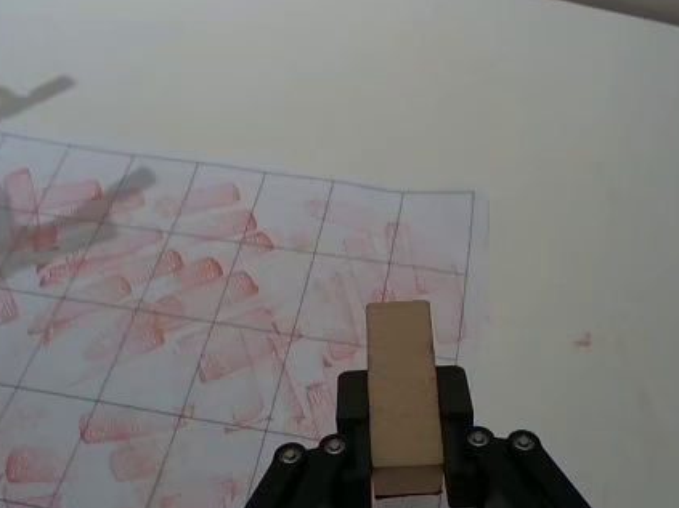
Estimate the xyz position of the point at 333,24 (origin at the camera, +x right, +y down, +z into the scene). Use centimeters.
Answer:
(-0.3, -12.6, 34.1)

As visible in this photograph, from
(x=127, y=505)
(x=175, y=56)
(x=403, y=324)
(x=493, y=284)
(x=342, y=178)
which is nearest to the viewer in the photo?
(x=403, y=324)

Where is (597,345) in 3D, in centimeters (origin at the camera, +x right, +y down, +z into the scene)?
(10.4, 3.7, 24.7)

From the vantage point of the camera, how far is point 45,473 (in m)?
0.23

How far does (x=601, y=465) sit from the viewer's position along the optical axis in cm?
22.6

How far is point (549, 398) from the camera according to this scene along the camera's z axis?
0.782 ft

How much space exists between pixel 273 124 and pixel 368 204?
65 mm

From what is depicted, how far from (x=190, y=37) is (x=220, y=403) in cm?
19.9

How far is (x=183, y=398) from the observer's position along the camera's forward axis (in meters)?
0.24

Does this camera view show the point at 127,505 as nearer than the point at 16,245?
Yes

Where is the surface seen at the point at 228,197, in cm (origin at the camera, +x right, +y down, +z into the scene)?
(-4.9, -2.6, 28.9)

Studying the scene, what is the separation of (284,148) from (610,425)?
185mm

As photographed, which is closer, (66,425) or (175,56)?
(66,425)

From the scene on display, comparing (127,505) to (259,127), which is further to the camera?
(259,127)

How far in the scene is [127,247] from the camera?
0.914 ft

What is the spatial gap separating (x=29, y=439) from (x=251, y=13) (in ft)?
0.78

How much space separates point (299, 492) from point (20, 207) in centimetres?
21.6

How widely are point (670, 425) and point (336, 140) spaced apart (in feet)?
0.61

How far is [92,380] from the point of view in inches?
9.87

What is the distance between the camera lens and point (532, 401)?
0.781 ft

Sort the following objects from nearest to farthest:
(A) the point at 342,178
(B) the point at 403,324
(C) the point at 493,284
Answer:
(B) the point at 403,324
(C) the point at 493,284
(A) the point at 342,178

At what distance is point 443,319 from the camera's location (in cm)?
25.5

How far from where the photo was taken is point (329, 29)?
33.9cm
